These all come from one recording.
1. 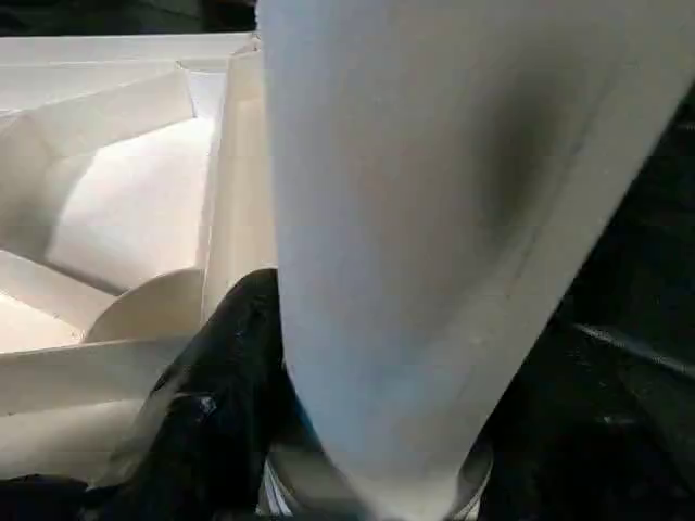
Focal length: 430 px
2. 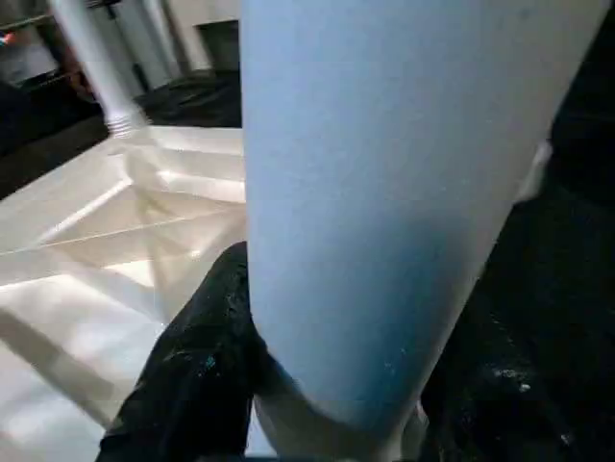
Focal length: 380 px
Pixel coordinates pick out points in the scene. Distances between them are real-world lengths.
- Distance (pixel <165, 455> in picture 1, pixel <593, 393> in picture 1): 6 centimeters
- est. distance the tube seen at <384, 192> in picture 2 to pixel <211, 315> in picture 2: 4 centimeters
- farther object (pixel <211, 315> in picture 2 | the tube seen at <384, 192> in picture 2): Pixel <211, 315> in picture 2
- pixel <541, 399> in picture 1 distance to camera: 6 centimeters
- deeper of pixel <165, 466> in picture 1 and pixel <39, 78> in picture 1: Pixel <39, 78> in picture 1
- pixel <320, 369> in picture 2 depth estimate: 7 centimeters
